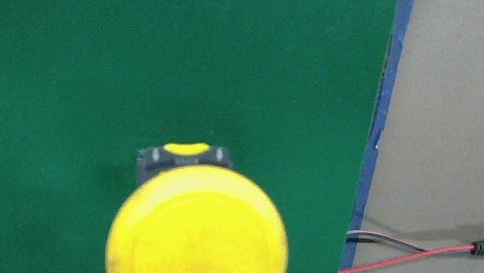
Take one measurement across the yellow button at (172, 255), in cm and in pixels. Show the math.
Real size ≈ 5.1 cm
Opposite edges: (107, 255), (287, 255)
Apparent size = 287 − 107 = 180 px
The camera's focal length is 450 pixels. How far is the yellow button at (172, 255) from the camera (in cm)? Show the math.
Distance from the camera = focal length × real size ÷ apparent size = 450 × 5.1 ÷ 180 = 12.8 cm
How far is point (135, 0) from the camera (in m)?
0.152
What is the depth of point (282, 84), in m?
0.164
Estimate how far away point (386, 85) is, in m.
0.244
